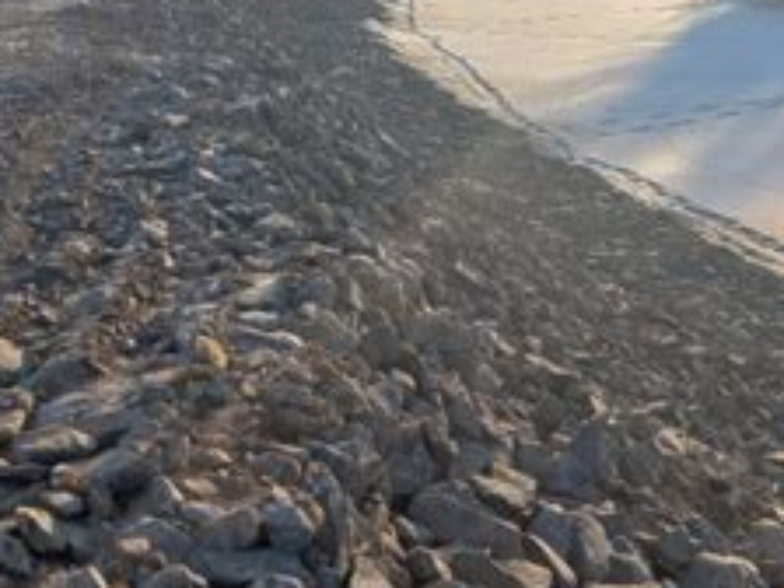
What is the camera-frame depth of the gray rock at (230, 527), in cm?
421.3
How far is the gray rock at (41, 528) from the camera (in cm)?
417.2
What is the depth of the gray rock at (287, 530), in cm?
425.8
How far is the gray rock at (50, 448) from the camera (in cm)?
480.9
